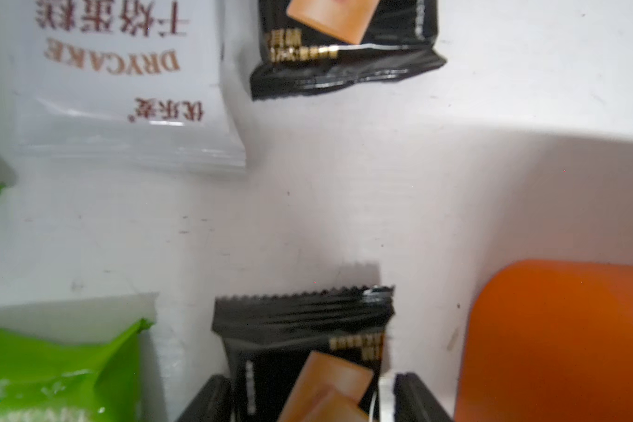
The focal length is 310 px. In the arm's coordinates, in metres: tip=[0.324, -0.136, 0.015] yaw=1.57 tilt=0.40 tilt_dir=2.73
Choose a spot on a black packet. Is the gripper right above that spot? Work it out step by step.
Black packet: pixel (303, 396)
Going straight down, the gripper lands at: (315, 386)
Gap right in the image ≈ -0.005 m
Gap up in the image ≈ 0.004 m
Image right, in the arm's axes = (cos(yaw), sin(yaw)) = (cos(1.57), sin(1.57)) = (0.001, 1.000)
Image up, in the arm's axes = (-sin(yaw), cos(yaw)) = (-1.000, 0.001)
Move = gap right × image right + gap up × image up = -0.005 × (0.001, 1.000) + 0.004 × (-1.000, 0.001) = (-0.004, -0.005) m
Target = tip + move = (0.324, -0.136) + (-0.004, -0.005) = (0.320, -0.141) m
Distance to move = √((-0.004)² + (-0.005)²) = 0.006 m
Lined up (within 0.02 m)? 0.006 < 0.02, so yes
